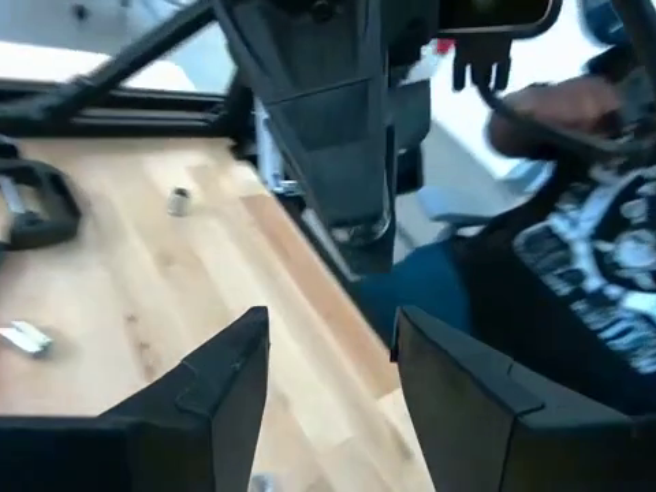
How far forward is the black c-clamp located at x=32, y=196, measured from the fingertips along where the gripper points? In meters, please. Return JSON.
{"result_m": 0.269}
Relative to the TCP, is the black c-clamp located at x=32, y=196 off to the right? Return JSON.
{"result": false}
